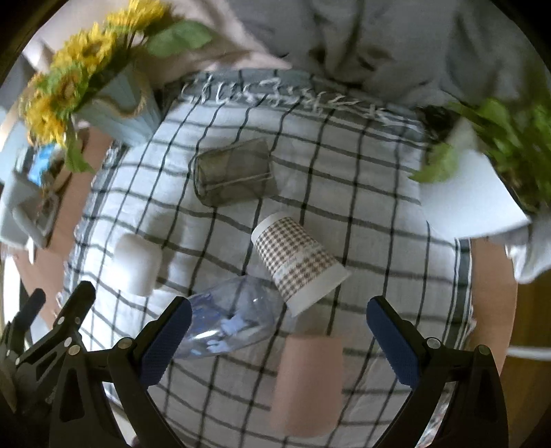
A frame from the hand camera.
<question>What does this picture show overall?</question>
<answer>A black gripper hovers over a table with a checked cloth, several small objects lying on it, and plants near the edges.</answer>
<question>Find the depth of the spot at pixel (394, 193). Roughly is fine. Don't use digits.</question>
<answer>twenty-six centimetres</answer>
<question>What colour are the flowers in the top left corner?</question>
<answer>The flowers are yellow.</answer>
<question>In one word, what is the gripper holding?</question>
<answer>Nothing</answer>
